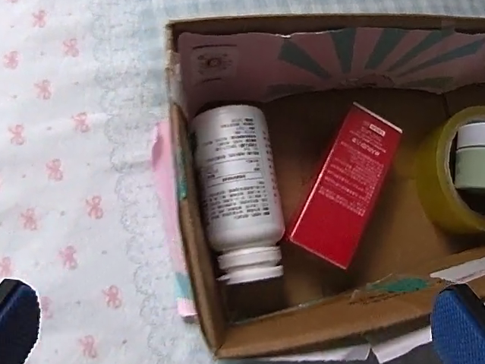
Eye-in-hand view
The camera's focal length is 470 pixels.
Operator: 6 centimeters wide hole, the red carton pass or not
1. No
2. Yes
Robot: 2
Operator: Which is the closer of the two, the cardboard box or the red carton?
1. the cardboard box
2. the red carton
Robot: 1
Operator: Determine the distance from the cardboard box @ [397, 319] to the yellow tape roll @ [446, 194].
1. 12 centimeters
2. 36 centimeters
3. 21 centimeters
Robot: 1
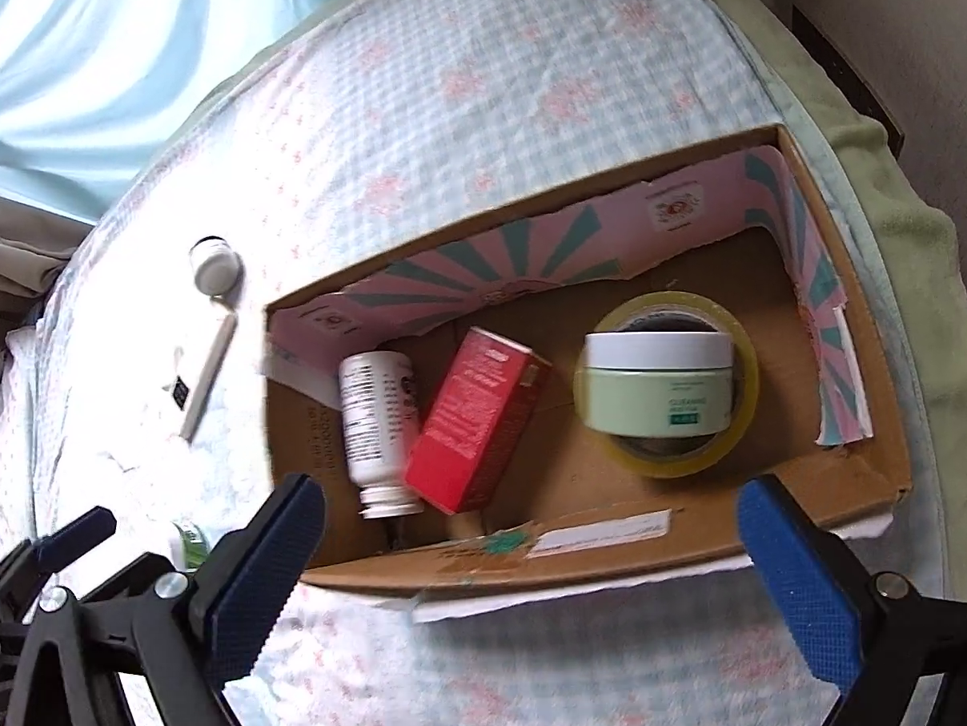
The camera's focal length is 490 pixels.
Operator: Which is the closer of the two, the cardboard box or the white remote?
1. the white remote
2. the cardboard box
Robot: 2
Operator: Determine the distance from the red carton @ [480, 420] to the small round jar @ [214, 266].
1. 36 centimeters
2. 22 centimeters
3. 58 centimeters
4. 13 centimeters
Robot: 1
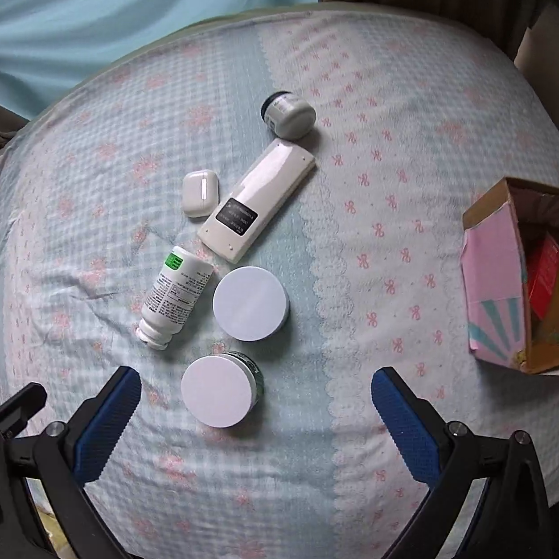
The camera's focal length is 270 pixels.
Operator: Determine the distance from the dark-capped pot @ [288, 113] to the earbud case @ [200, 194].
1. 8 centimeters
2. 14 centimeters
Robot: 2
